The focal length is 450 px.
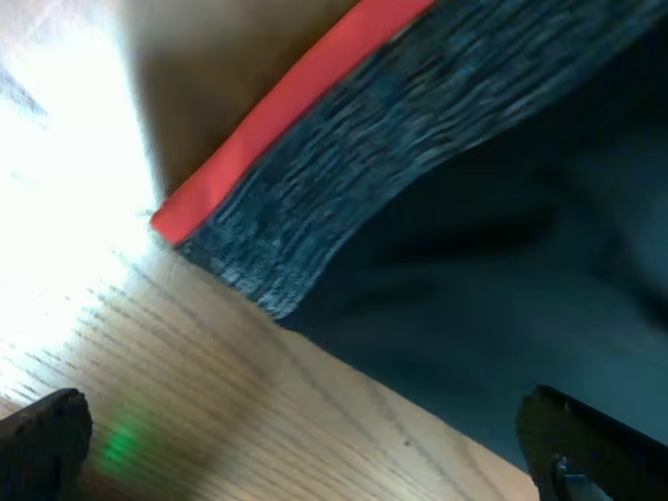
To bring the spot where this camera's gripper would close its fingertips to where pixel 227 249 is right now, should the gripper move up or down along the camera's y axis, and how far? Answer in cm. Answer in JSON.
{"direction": "up", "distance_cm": 3.4}

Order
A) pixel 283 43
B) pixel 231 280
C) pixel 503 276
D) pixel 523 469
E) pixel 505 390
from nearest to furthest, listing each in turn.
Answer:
1. pixel 283 43
2. pixel 231 280
3. pixel 503 276
4. pixel 505 390
5. pixel 523 469

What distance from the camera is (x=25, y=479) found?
7.3cm

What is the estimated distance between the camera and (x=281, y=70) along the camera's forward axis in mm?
114

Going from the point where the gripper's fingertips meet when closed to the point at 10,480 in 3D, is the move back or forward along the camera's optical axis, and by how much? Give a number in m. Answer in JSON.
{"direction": "back", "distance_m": 0.027}

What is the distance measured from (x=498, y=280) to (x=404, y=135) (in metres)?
0.069

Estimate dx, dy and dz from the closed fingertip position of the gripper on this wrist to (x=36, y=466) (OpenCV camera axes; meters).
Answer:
(-0.045, 0.004, -0.020)

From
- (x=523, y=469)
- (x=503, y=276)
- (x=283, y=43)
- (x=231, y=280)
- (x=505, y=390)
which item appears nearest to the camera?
(x=283, y=43)

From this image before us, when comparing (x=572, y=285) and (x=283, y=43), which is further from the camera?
(x=572, y=285)

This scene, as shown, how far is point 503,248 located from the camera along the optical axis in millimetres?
151

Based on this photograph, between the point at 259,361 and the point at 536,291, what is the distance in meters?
0.101

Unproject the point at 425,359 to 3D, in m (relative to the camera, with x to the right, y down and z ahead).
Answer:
(0.033, 0.040, 0.170)

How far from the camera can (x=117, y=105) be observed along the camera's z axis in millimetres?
111

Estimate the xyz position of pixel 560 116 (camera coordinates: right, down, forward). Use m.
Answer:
(0.064, -0.038, 0.131)

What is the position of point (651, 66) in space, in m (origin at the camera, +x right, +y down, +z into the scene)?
(0.086, -0.050, 0.128)

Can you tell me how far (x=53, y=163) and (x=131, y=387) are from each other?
0.084 meters

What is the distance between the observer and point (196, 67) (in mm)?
110

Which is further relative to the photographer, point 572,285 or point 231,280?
point 572,285

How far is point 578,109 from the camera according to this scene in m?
0.131

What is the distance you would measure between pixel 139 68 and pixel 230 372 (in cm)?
10.4

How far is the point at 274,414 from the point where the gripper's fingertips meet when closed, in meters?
0.088

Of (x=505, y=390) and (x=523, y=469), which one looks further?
(x=523, y=469)

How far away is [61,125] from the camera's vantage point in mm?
111

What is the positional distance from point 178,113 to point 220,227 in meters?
0.031

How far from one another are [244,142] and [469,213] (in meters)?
0.072

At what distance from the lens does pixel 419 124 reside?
4.58 inches

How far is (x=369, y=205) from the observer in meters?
0.130
